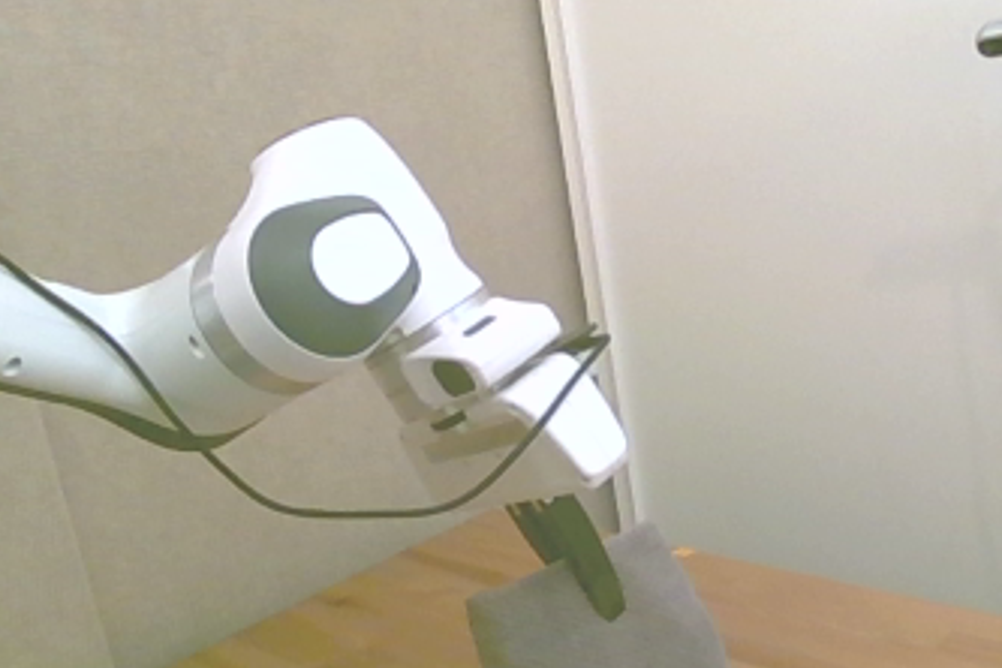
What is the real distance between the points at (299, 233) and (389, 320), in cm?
6.7
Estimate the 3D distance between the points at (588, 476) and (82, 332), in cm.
27.7
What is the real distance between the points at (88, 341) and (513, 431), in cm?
23.1
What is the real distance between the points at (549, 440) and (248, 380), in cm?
16.4
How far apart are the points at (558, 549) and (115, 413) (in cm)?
27.0
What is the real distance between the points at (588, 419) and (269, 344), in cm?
17.5
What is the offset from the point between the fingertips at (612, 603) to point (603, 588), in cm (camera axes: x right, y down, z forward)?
-0.5, -1.2, -1.3
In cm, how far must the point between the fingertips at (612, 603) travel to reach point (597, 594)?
2.1
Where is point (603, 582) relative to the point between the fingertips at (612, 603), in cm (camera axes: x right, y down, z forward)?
-0.5, -1.6, -1.3
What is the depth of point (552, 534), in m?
0.754
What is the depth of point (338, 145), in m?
0.672
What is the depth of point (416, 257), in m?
0.663
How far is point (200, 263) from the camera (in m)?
0.621
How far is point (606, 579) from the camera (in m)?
0.765
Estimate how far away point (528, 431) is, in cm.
68.8
